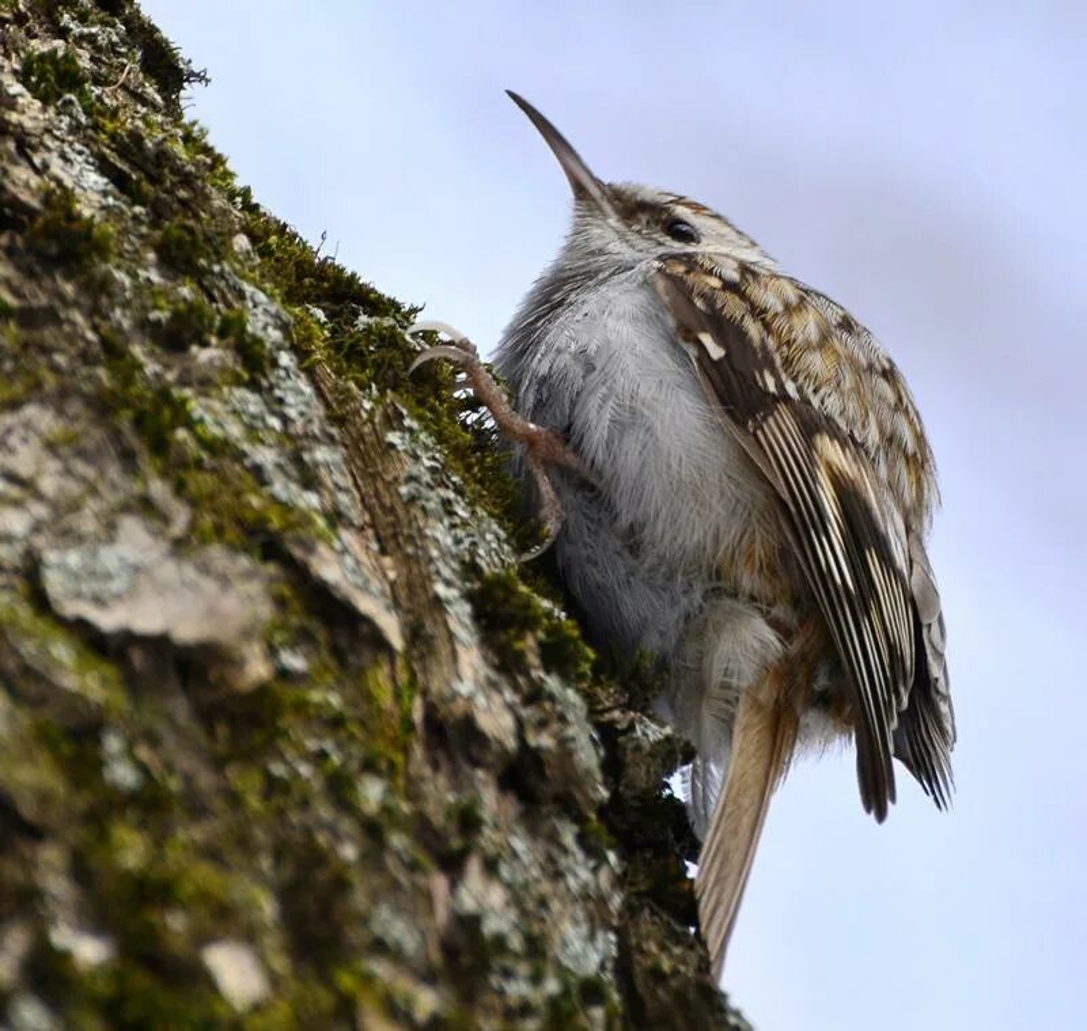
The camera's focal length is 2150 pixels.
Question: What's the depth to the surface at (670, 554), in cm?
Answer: 22

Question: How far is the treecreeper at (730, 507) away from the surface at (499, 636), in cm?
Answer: 6

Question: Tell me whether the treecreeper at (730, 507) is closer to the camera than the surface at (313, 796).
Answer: Nope

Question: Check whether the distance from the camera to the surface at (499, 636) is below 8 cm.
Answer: Nope

